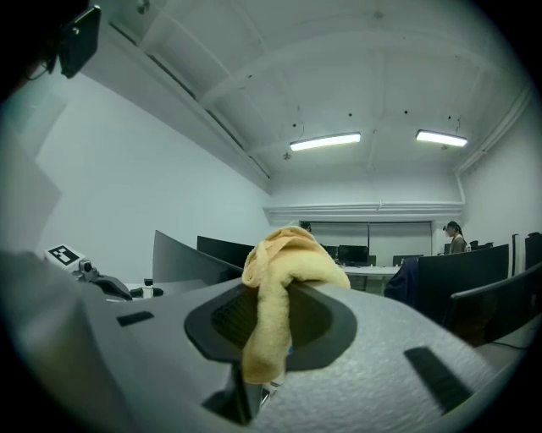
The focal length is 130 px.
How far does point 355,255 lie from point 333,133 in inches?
105.20

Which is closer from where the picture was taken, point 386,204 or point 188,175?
point 188,175

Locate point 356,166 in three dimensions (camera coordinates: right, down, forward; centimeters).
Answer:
(219.3, -121.7, 281.6)

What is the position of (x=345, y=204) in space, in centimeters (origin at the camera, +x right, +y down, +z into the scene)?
(157.0, -19.5, 250.5)

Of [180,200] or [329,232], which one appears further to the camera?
[329,232]

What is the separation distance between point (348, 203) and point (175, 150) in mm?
3228

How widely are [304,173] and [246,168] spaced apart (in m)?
1.65

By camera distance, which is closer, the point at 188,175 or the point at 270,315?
the point at 270,315

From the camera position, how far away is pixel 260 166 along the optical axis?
3619mm

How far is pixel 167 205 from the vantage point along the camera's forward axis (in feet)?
4.40

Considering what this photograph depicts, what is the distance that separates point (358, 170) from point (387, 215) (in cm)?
130.7

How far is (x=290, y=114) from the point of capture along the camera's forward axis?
2.05 metres

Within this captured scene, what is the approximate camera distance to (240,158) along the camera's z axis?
299.9 cm

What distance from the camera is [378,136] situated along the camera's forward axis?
6.156 feet

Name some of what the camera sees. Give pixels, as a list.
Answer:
- distant person (454, 233)
- yellow cloth (284, 278)

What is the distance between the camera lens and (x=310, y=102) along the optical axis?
1737mm

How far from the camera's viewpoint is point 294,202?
3.51 meters

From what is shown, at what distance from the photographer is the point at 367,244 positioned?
266.0 cm
